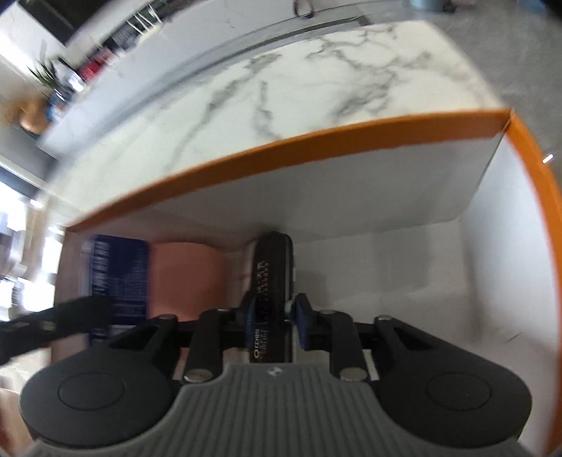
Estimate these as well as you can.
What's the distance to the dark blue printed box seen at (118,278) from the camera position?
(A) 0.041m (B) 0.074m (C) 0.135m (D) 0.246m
C
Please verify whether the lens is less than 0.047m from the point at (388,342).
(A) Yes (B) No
B
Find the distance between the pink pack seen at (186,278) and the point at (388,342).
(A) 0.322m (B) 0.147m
B
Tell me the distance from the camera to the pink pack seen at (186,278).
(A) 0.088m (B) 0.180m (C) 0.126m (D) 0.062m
B
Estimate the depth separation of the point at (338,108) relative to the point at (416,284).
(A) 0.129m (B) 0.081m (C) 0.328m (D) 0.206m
B
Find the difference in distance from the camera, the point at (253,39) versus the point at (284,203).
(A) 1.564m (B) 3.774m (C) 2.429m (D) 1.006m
D
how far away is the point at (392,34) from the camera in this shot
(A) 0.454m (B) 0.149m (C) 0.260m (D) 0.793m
C
